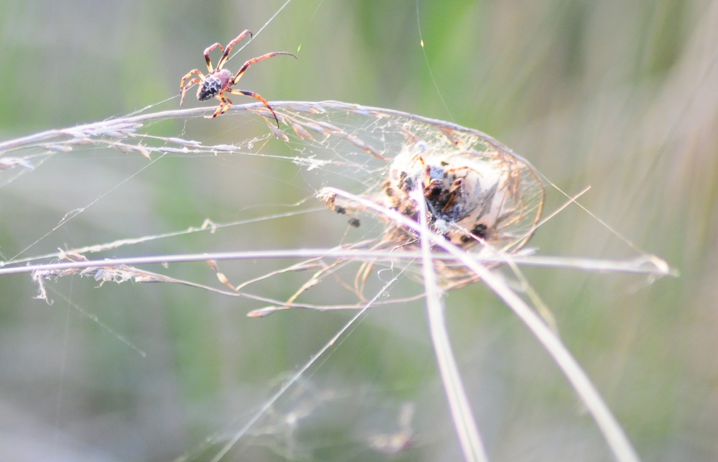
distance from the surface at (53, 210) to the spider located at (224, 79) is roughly 5 cm
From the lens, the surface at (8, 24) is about 12 cm away.
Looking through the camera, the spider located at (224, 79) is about 9 cm away.
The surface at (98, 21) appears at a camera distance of 12 cm.
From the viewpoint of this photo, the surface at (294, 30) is 11 cm away.
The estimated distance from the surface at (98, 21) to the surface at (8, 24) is 2 cm.
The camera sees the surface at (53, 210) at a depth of 12 cm.
